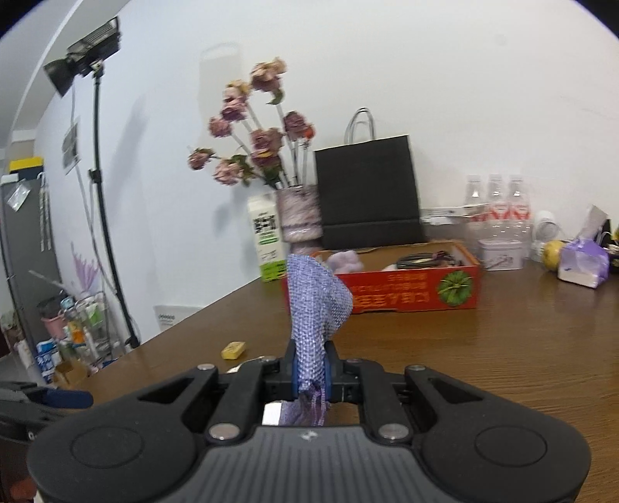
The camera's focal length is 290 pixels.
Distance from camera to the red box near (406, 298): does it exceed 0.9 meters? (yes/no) No
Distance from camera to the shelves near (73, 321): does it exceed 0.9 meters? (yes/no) Yes
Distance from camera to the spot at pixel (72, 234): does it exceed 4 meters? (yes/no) No
